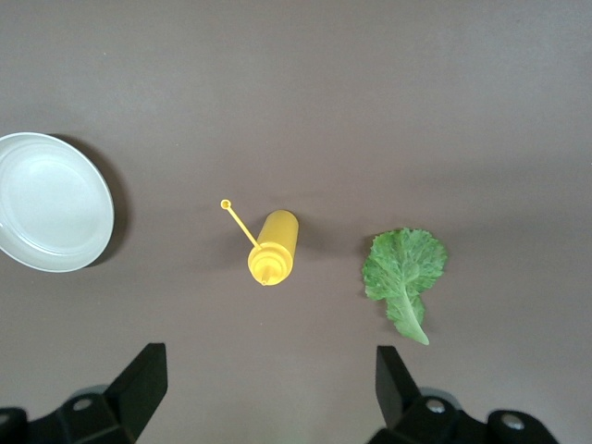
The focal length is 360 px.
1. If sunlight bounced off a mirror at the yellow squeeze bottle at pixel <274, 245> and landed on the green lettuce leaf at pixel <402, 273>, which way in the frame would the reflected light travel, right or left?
right
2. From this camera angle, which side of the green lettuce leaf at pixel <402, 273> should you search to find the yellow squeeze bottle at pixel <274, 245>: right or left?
left
